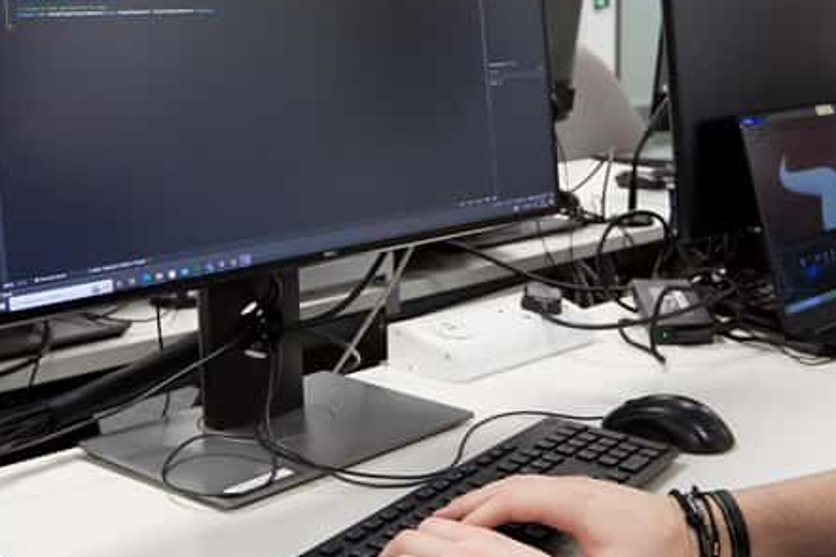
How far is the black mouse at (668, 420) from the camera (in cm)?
114.8
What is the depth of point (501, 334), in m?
1.412
